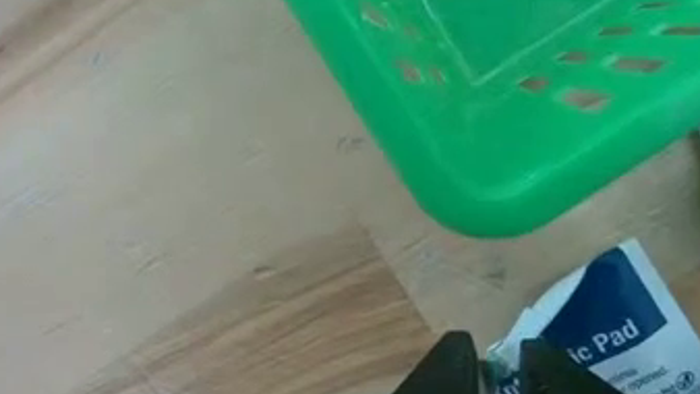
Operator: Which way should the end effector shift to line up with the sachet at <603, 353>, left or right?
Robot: Right
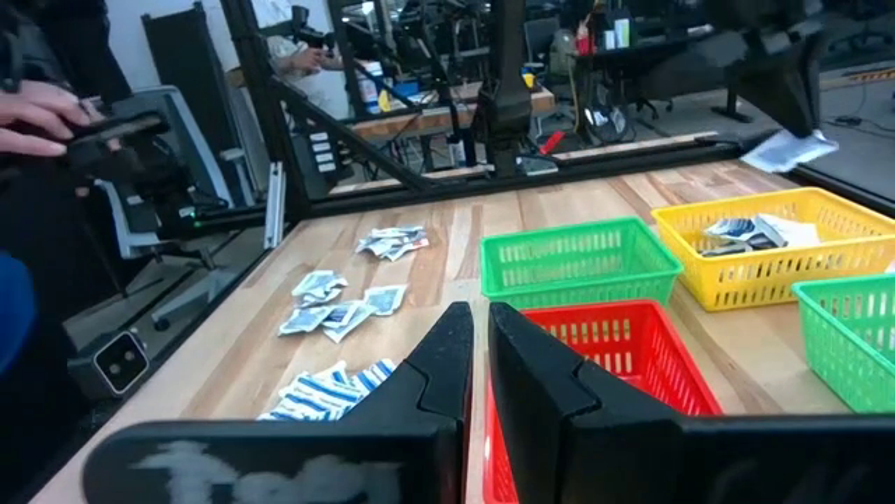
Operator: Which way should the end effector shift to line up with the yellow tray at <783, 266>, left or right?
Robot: Right
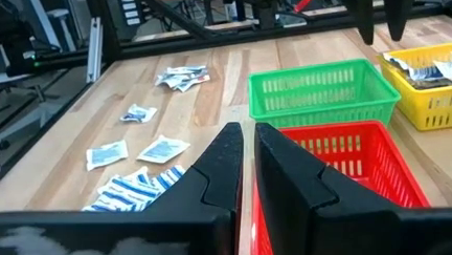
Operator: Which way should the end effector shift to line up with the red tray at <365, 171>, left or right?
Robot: Right
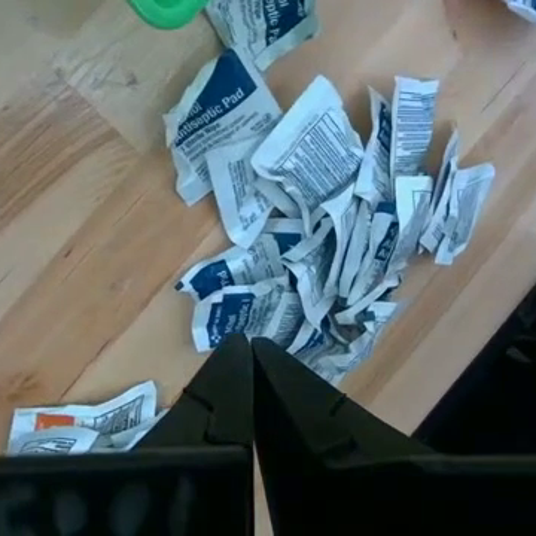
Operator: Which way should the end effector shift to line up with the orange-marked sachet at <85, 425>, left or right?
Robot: Left
